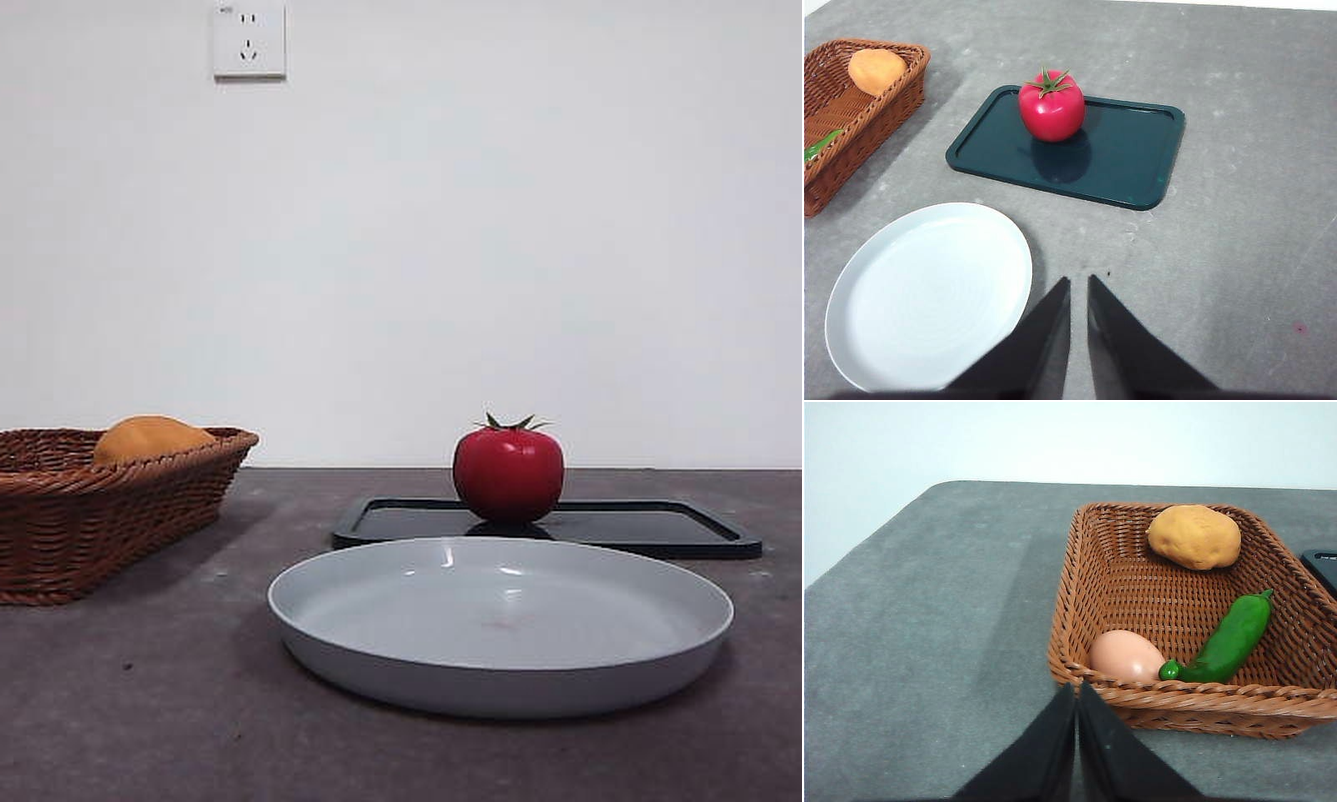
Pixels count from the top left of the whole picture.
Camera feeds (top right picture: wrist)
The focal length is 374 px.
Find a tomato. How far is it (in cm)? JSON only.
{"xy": [1052, 106], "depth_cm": 41.2}
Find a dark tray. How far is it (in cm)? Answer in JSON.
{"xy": [1121, 166], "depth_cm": 42.0}
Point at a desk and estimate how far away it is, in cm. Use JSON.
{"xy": [1236, 251], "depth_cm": 34.6}
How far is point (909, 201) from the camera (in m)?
0.426
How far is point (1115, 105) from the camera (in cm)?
48.4
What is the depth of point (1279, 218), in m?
0.362
